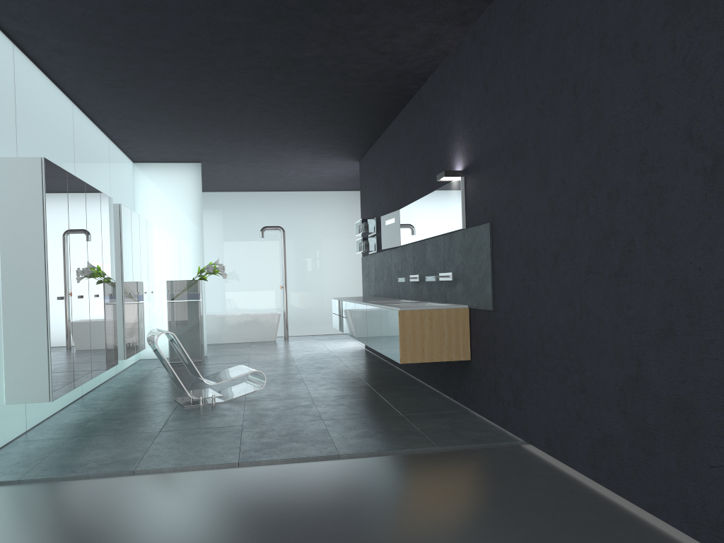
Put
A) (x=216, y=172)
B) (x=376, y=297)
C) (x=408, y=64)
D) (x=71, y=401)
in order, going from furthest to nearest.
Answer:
(x=216, y=172) → (x=376, y=297) → (x=71, y=401) → (x=408, y=64)

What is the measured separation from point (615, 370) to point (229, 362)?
8.38 m

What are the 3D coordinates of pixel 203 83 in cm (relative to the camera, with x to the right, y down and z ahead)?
(-189, -241, 747)

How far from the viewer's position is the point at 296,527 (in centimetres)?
354

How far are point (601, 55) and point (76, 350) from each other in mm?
5532

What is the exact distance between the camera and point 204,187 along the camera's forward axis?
15231mm

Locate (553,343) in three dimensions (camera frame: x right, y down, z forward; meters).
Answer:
(1.40, 0.43, 4.59)

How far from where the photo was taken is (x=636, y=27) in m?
3.48

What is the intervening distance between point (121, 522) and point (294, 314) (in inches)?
497

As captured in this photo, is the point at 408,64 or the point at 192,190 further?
the point at 192,190

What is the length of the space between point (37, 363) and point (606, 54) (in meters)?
5.22

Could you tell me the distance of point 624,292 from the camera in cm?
368

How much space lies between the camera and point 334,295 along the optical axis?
16.5 metres

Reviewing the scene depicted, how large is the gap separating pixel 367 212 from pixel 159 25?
6553 millimetres

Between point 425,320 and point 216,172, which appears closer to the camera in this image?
point 425,320

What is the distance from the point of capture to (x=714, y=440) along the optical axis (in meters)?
2.99

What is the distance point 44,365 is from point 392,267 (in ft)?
17.9

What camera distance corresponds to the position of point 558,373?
4.52 m

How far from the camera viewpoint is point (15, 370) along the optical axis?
5.62 metres

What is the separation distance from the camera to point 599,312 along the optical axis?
3.95 m

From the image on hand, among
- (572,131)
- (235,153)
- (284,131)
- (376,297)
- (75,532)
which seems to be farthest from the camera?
(235,153)

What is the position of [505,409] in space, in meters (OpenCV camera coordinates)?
(1.27, 1.09, 5.52)

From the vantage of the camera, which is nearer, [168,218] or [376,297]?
[376,297]
